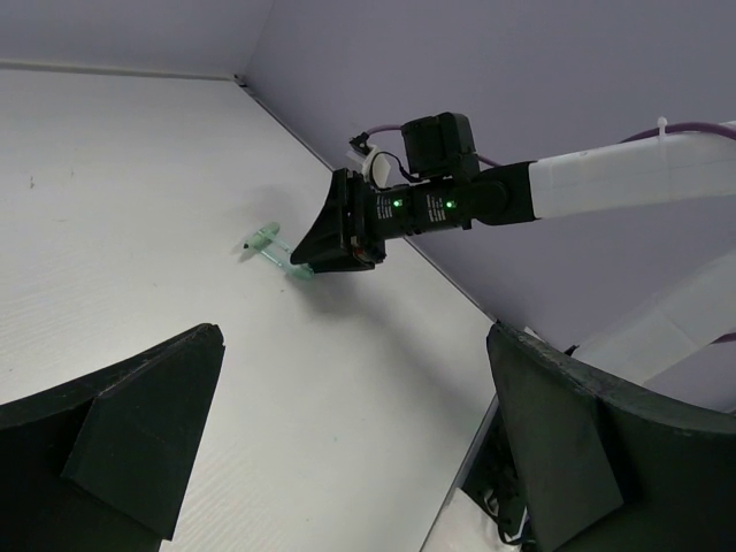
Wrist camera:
Should you shift left or right to be lined up with the green marker located at (263, 238)? Reply in plain English.
Measured against the claw, the green marker located at (263, 238) lies left.
What distance separates the green marker located at (263, 238) from the camera? Reply in plain English.
In camera coordinates, the green marker located at (263, 238) has a depth of 55.5 centimetres.
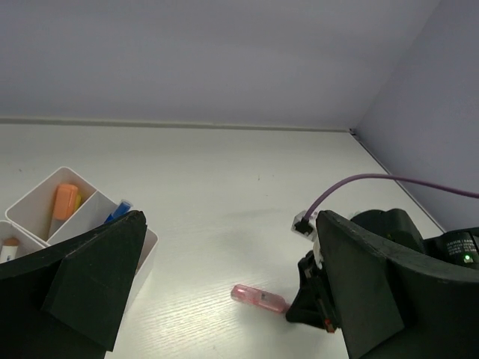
Should you shift left or right to be lined up with the white containers located at (39, 197)? Reply in plain English.
Measured against the claw, the white containers located at (39, 197) lies left.
What distance separates the white containers located at (39, 197) from the camera? Reply in plain English.
In camera coordinates, the white containers located at (39, 197) has a depth of 33.5 centimetres.
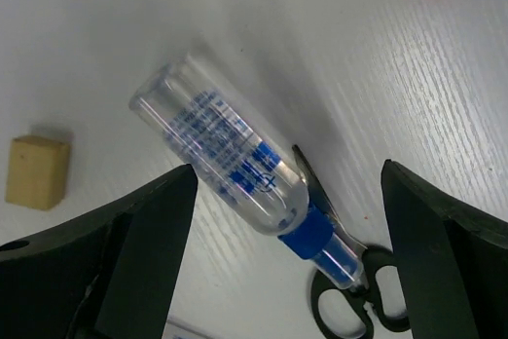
Should you shift left or right to be lined up with the beige block? Reply in plain English.
Measured against the claw, the beige block lies left.
What distance separates the beige block from the camera? Reply in plain English.
In camera coordinates, the beige block has a depth of 18.1 centimetres.
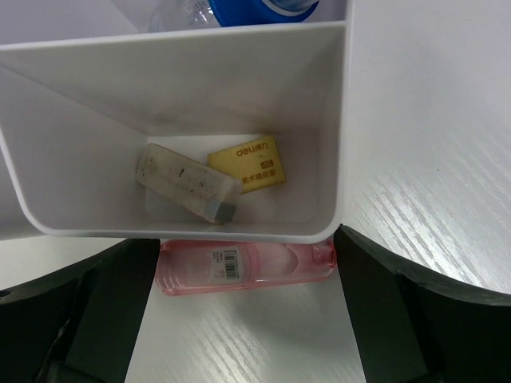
Should you shift left or right to be lined up with the grey-white eraser block? Reply in plain English.
Measured against the claw, the grey-white eraser block lies left.
What distance separates the yellow eraser from the camera? Reply in plain English.
In camera coordinates, the yellow eraser has a depth of 14.0 centimetres.
